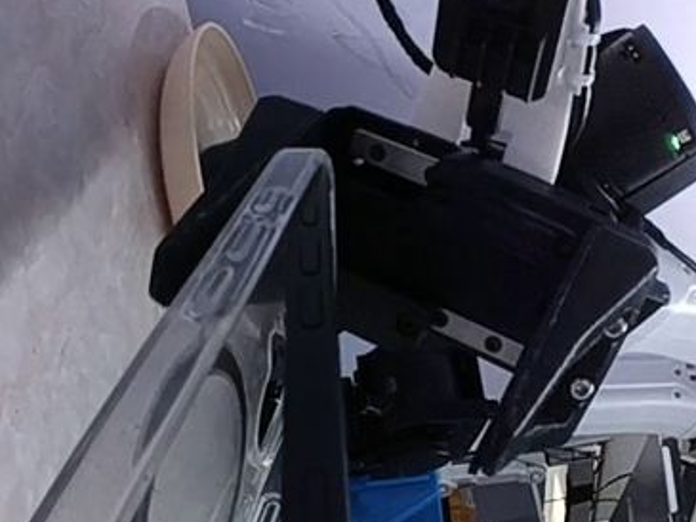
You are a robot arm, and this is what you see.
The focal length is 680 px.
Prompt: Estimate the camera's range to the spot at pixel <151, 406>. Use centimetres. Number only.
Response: 8

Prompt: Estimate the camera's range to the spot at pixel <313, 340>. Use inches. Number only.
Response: 4

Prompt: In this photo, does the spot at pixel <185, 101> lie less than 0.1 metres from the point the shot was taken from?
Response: no

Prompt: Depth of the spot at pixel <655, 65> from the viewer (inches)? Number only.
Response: 9

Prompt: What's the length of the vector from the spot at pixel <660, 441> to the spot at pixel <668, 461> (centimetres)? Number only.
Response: 3

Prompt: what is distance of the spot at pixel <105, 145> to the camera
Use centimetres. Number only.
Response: 28

